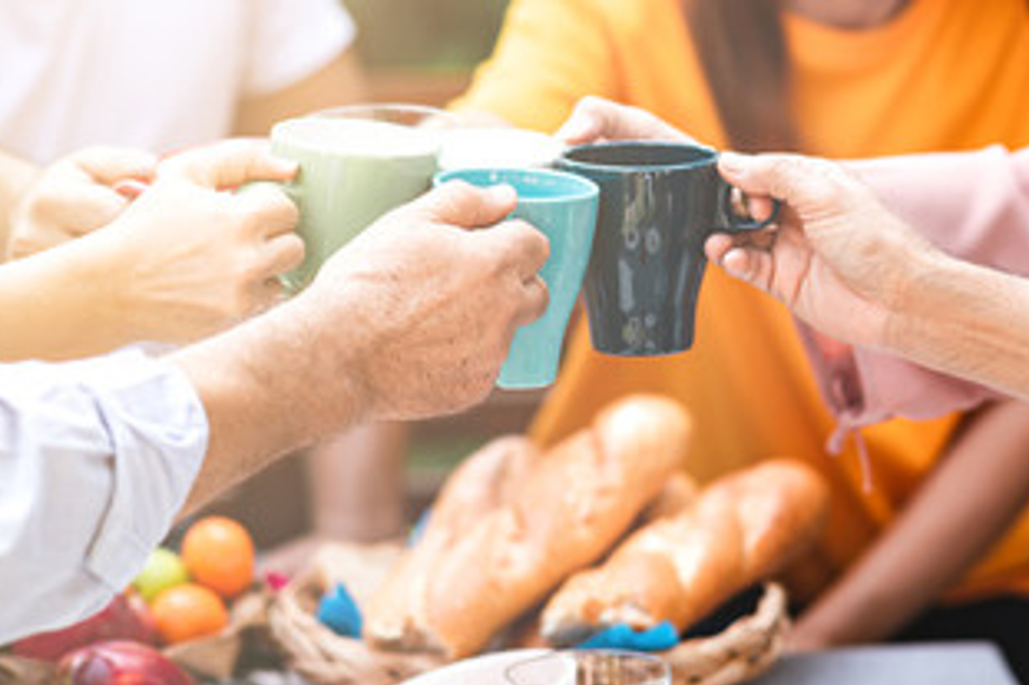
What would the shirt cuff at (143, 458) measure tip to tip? about 0.09 m
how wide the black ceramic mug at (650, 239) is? about 0.08 m
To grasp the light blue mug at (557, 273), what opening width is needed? about 0.08 m
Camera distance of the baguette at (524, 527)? about 1.98 m
